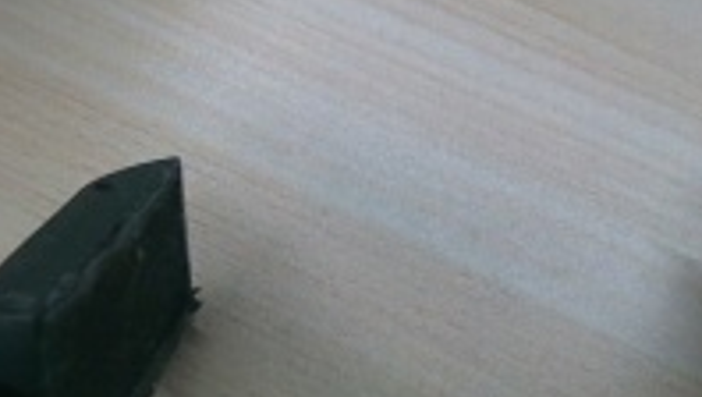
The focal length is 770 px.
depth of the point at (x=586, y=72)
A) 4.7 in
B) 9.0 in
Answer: A) 4.7 in
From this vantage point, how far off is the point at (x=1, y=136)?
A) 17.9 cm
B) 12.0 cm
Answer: B) 12.0 cm
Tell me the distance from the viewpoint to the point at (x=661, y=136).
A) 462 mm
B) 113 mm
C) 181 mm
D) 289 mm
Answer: B) 113 mm
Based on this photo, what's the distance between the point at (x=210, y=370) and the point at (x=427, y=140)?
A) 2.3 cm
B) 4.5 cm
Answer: B) 4.5 cm
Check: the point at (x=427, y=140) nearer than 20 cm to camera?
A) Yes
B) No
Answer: A) Yes
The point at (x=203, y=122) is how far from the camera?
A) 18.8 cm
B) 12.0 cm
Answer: B) 12.0 cm
